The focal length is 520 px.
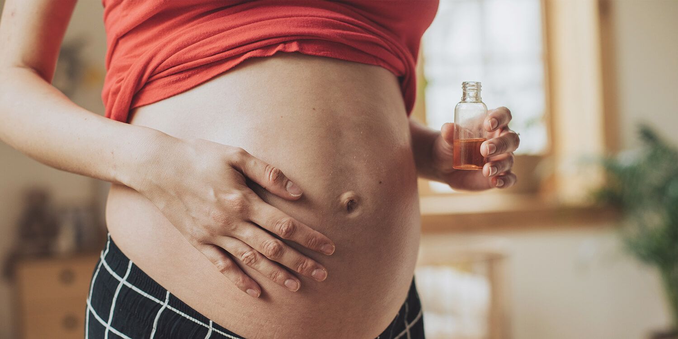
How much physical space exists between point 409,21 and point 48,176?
2.56 meters

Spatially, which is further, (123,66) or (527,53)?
(527,53)

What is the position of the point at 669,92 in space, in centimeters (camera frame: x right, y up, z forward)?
(193, 45, 305)

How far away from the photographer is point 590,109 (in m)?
3.08

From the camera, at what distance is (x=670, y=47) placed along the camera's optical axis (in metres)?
3.03

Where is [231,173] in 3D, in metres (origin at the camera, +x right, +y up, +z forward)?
(-0.11, 0.00, 0.53)

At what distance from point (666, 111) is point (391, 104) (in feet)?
9.71

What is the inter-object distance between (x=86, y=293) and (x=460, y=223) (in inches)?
75.1

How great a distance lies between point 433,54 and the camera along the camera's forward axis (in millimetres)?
3229

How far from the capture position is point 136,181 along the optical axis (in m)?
0.56

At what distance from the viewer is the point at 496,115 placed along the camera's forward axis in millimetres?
667

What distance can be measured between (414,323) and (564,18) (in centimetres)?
298

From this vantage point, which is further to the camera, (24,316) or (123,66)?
(24,316)

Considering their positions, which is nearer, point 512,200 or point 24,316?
point 24,316

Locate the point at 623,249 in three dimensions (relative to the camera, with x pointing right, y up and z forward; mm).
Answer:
(1588, -445, 2906)

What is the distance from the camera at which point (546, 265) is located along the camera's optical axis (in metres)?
2.97

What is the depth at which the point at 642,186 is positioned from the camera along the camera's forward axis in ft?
8.91

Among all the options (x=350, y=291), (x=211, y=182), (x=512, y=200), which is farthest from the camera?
(x=512, y=200)

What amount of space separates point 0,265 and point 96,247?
552 mm

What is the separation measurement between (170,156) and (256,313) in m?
0.20

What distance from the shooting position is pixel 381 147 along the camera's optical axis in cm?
68

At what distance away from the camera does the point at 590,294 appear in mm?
3000

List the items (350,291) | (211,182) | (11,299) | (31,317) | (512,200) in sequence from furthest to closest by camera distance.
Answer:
(512,200) → (11,299) → (31,317) → (350,291) → (211,182)
